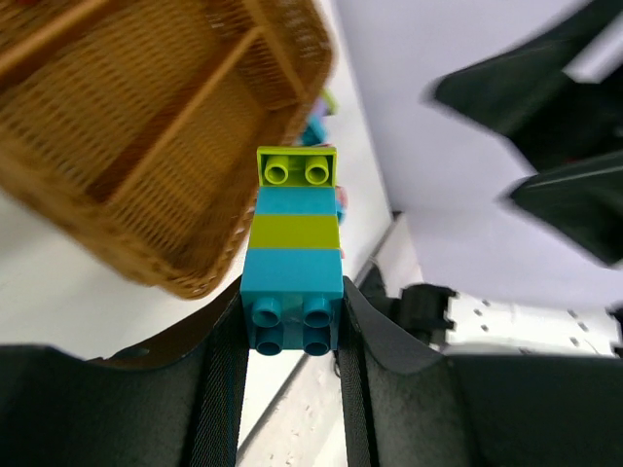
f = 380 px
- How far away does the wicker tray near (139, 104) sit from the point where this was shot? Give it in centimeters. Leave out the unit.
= 31.7
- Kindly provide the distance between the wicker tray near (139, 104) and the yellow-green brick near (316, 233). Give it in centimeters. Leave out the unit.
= 25.9
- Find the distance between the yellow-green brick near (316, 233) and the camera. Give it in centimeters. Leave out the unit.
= 13.2
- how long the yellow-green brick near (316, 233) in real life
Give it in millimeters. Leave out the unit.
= 30
